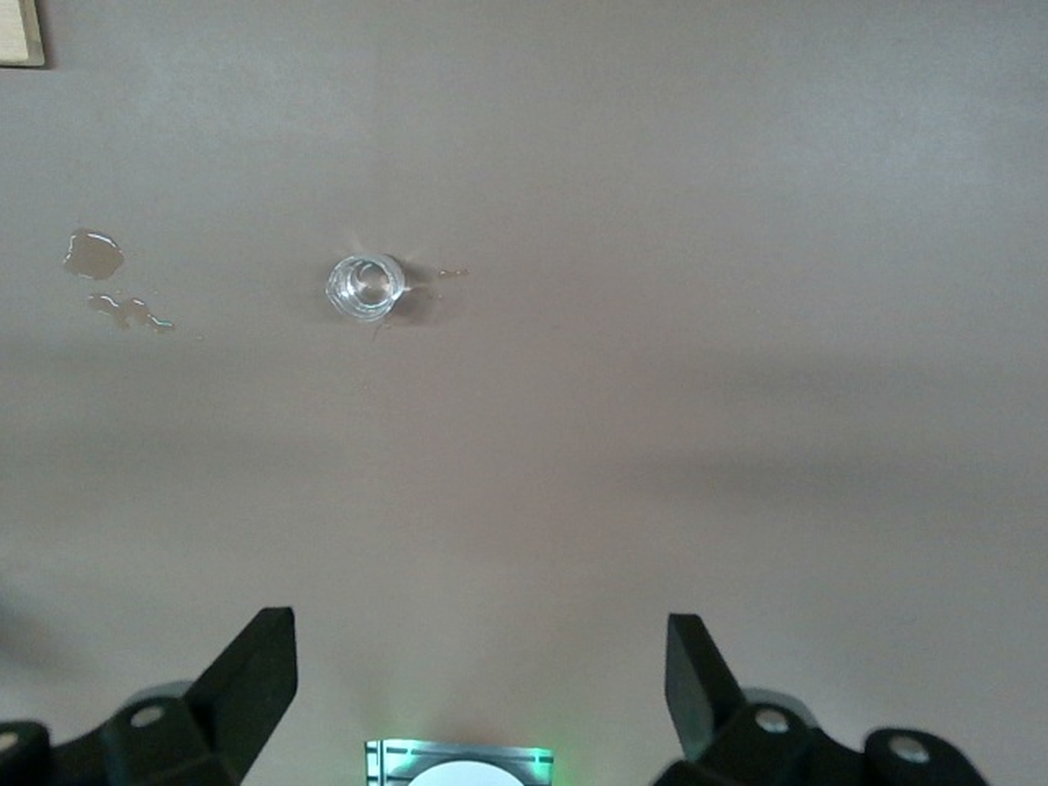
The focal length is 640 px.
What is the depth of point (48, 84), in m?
0.480
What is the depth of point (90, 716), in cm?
65.5
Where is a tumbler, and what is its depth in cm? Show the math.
Position in the image: (364, 287)
Edge pixels: (337, 262), (394, 307)
Size in the image = √((394 - 337)² + (307 - 262)²) = 73 px
Real size ≈ 5.8 cm
Depth = focal length · real size / size in the image = 640 · 5.8 / 73 = 50.8 cm
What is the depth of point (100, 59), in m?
0.475
